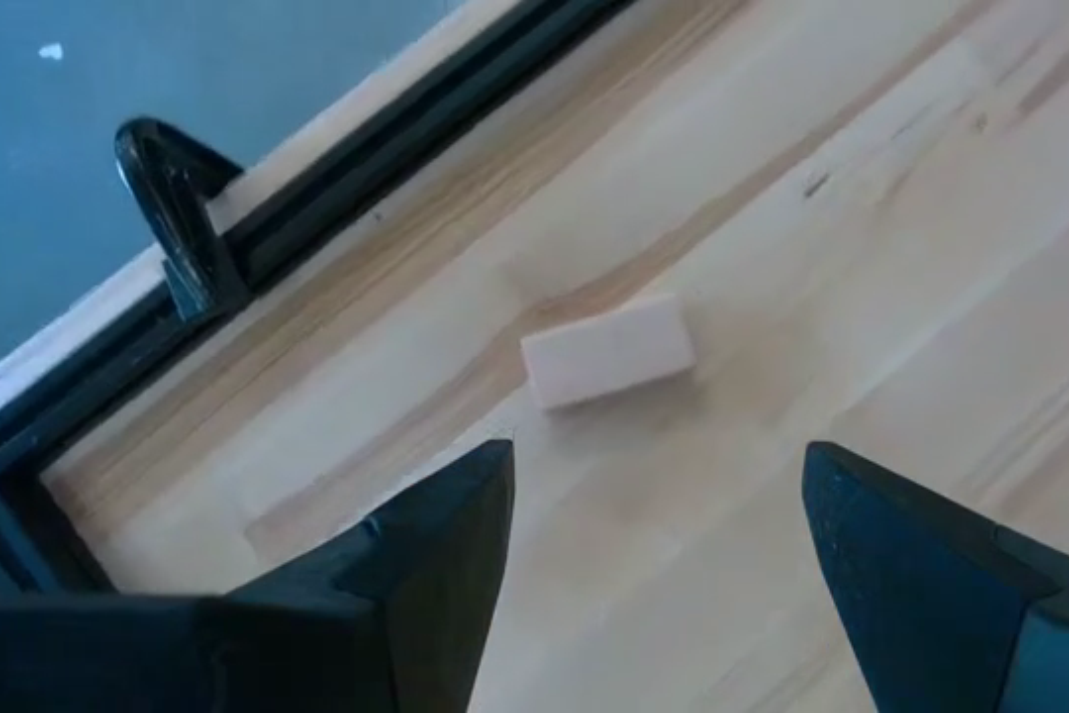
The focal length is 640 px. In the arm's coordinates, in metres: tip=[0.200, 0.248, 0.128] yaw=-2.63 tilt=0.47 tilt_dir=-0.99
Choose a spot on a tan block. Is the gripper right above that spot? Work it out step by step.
Tan block: at (608, 355)
Going straight down, the gripper lands at: (651, 455)
Gap right in the image ~ -0.017 m
Gap up in the image ~ 0.038 m
Image right, in the arm's axes = (cos(yaw), sin(yaw)) = (cos(-2.63), sin(-2.63)) = (-0.872, -0.490)
Image up, in the arm's axes = (-sin(yaw), cos(yaw)) = (0.490, -0.872)
Move = gap right * image right + gap up * image up = -0.017 * (-0.872, -0.490) + 0.038 * (0.490, -0.872) = (0.033, -0.025) m
Target = tip + move = (0.200, 0.248) + (0.033, -0.025) = (0.233, 0.223) m
Length of the move = sqrt(0.033**2 + (-0.025)**2) = 0.041 m
Lined up (within 0.02 m)? 0.041 >= 0.02, so no
